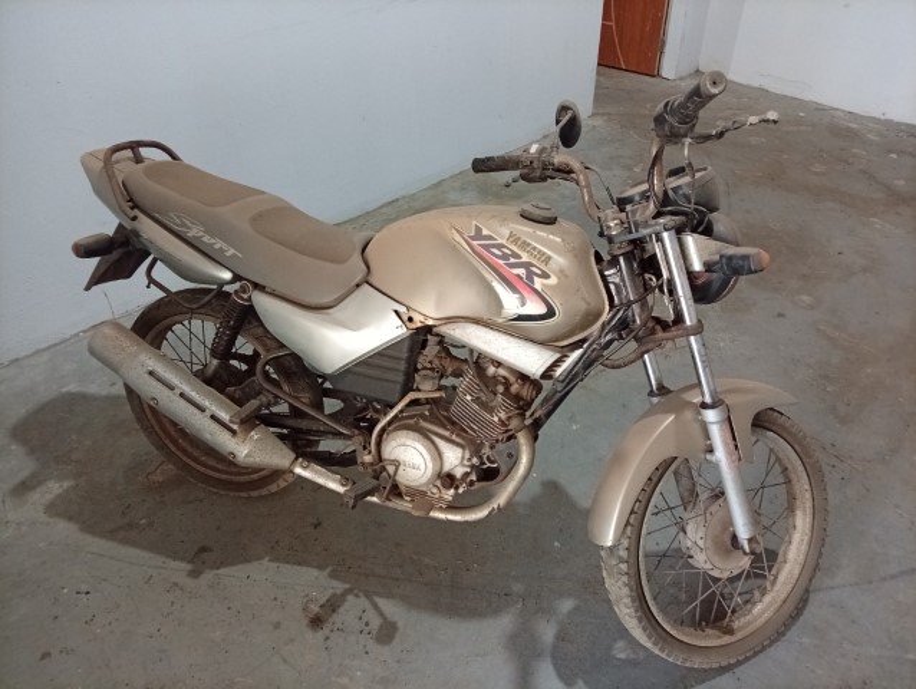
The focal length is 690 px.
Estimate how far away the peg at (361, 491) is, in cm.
148.0
